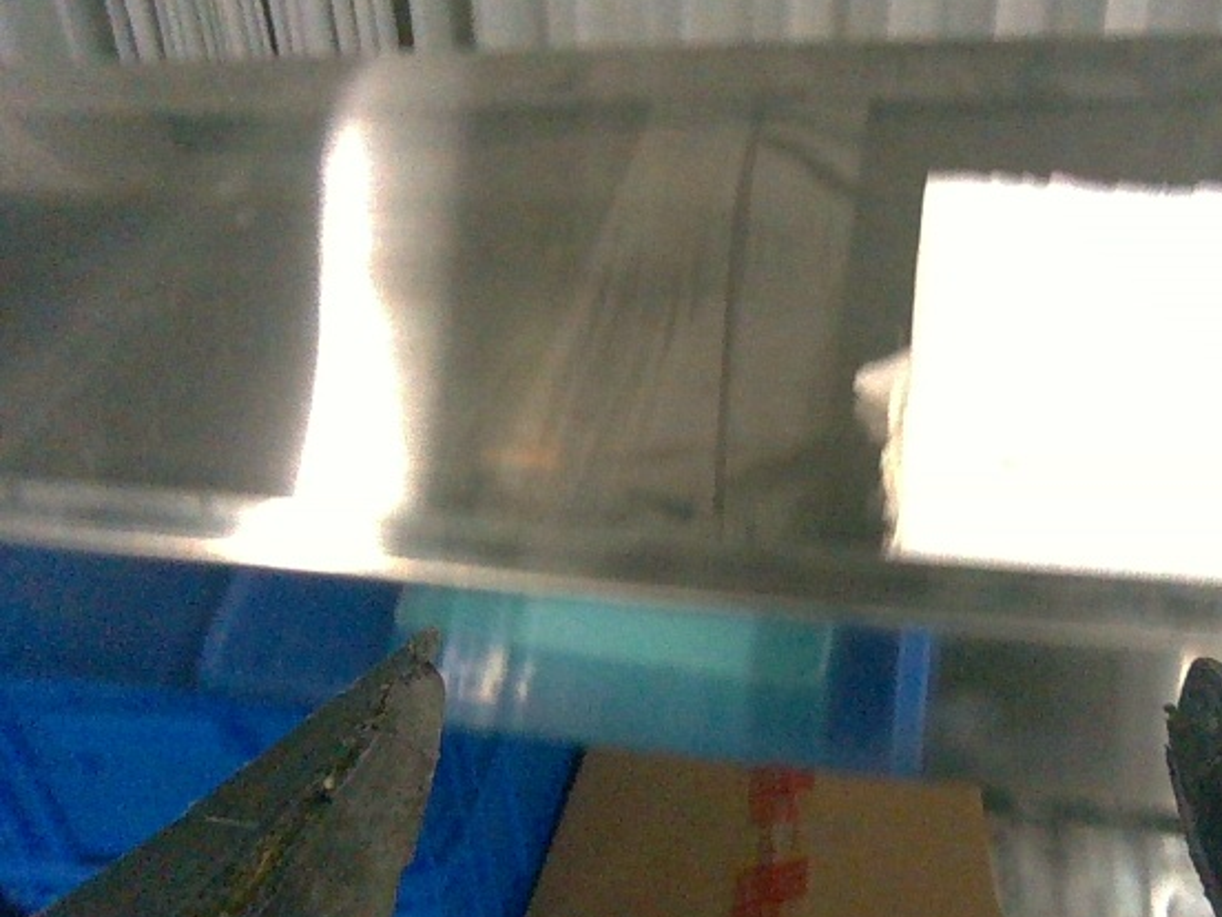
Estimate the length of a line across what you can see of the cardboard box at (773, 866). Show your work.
Actual span ~ 36.3 cm
Opposite edges: (547, 866), (988, 866)
Span in the image = 988 - 547 = 441 px
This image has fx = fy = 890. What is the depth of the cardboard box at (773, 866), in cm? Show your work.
Depth = focal length * actual span / span in the image = 890 * 36.3 / 441 = 73.3 cm
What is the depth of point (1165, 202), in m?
0.340
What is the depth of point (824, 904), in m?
0.697
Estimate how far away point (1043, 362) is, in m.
0.277
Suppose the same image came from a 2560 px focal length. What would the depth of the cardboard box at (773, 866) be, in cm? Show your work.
Depth = focal length * actual span / span in the image = 2560 * 36.3 / 441 = 210.7 cm
